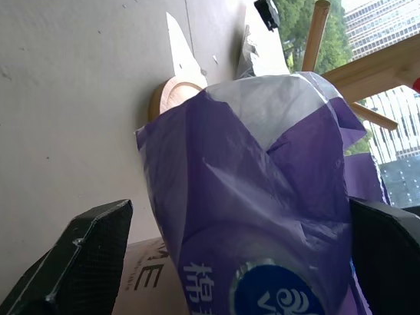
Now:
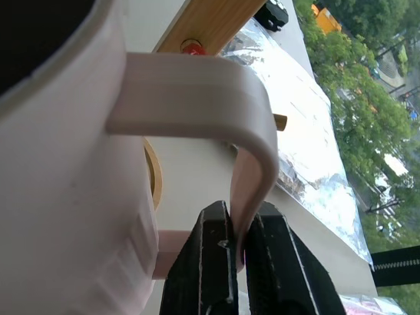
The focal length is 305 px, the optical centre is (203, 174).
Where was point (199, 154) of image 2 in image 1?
hidden
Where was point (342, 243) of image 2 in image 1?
hidden
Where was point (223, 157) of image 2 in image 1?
hidden
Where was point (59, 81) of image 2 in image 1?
out of view
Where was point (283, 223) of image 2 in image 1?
on the gripper
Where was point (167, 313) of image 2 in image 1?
on the gripper
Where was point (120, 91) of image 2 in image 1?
out of view
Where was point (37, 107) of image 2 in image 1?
out of view
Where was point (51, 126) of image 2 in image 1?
out of view
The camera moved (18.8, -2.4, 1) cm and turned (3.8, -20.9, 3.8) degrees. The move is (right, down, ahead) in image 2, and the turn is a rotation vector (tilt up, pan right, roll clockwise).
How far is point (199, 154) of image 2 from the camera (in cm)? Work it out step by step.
In image 1: hidden, so can't triangulate
Depth by eye ≈ 31.9 cm
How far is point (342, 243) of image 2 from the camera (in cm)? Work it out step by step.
In image 1: hidden, so can't triangulate
Depth by eye ≈ 39.5 cm
